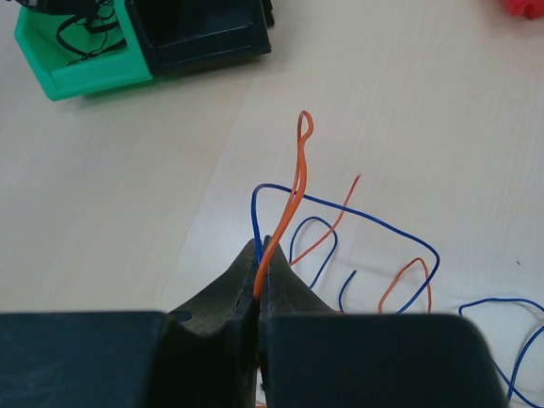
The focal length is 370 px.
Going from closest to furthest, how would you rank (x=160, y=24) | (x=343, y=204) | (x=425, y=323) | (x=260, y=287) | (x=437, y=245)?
(x=425, y=323)
(x=260, y=287)
(x=437, y=245)
(x=343, y=204)
(x=160, y=24)

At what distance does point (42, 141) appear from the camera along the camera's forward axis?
1.332ft

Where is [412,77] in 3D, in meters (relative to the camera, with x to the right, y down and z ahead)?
(0.120, -0.108, 0.314)

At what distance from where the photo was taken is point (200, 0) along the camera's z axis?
40.8cm

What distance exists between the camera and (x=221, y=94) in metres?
0.362

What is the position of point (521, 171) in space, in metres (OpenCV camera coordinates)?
(0.183, -0.024, 0.267)

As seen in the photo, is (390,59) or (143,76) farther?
(143,76)

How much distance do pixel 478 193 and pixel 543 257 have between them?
0.193ft

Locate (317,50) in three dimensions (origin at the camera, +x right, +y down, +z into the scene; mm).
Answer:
(43, -145, 349)

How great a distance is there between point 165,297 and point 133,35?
238 mm

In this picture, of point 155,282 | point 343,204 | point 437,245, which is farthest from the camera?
point 155,282

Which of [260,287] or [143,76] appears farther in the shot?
[143,76]

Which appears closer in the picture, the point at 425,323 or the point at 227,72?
the point at 425,323

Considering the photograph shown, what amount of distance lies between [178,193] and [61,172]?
5.59 inches

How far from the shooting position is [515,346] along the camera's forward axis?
0.772ft

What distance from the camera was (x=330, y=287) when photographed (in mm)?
277

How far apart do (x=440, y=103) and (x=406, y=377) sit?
0.313 m

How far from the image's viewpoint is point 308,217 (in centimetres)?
29.9

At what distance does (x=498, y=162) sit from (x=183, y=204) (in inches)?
10.16

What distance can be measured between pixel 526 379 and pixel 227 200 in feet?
0.807

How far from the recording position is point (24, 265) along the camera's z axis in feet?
1.174

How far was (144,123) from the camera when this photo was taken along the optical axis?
37.6 cm

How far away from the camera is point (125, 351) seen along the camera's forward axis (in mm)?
32
